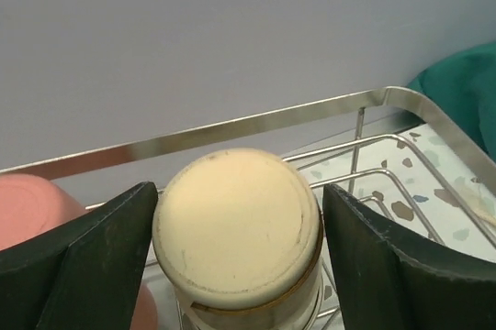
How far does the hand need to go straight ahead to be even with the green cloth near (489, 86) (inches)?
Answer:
approximately 5.6 in
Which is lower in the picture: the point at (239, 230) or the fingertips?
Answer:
the point at (239, 230)
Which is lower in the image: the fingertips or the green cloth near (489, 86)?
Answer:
the fingertips
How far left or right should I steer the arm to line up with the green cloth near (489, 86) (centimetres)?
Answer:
19.7 cm to the right
